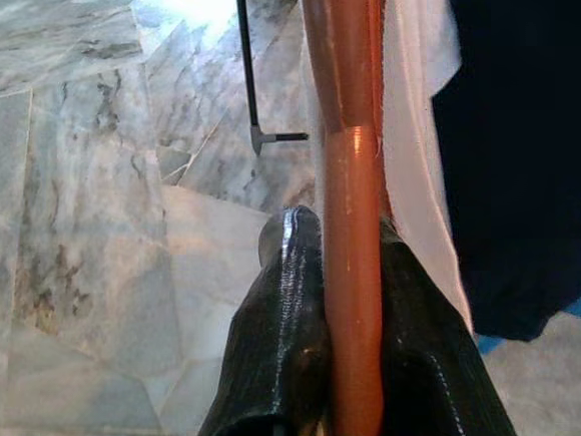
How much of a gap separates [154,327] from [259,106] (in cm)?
59.7

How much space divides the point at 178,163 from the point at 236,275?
325mm

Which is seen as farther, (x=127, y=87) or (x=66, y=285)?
(x=127, y=87)

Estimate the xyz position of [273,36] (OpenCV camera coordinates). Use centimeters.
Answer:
(-4.8, -53.5, 119.3)

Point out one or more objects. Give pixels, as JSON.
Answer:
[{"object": "reddish hanger", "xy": [348, 182]}]

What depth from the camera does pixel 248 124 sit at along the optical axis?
3.321 feet

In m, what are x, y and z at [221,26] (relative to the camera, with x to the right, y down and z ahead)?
(-0.207, -0.580, 1.227)

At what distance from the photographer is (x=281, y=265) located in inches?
2.62

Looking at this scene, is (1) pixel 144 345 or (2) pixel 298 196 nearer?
(1) pixel 144 345

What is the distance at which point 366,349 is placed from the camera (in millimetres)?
57

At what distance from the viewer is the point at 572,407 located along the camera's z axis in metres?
0.65

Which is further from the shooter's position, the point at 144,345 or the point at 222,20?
the point at 222,20

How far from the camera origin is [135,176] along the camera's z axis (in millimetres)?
945

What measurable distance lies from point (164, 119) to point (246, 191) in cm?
32.0

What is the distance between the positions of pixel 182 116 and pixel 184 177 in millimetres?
197

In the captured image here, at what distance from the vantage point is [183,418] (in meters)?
0.68

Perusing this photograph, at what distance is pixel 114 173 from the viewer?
95.3 cm

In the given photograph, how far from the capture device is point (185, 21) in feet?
4.10
